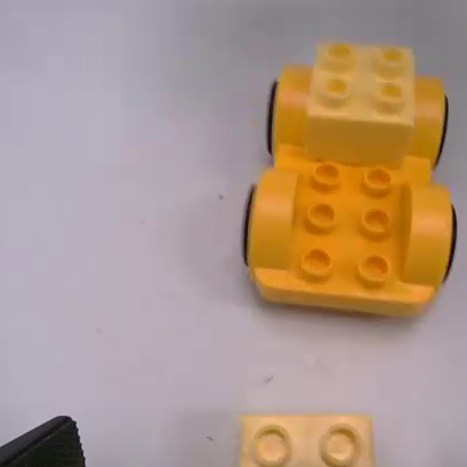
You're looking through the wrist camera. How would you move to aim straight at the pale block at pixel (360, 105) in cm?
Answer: 1.9 right and 6.1 up
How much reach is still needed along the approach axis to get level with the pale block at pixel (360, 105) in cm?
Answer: 7.2
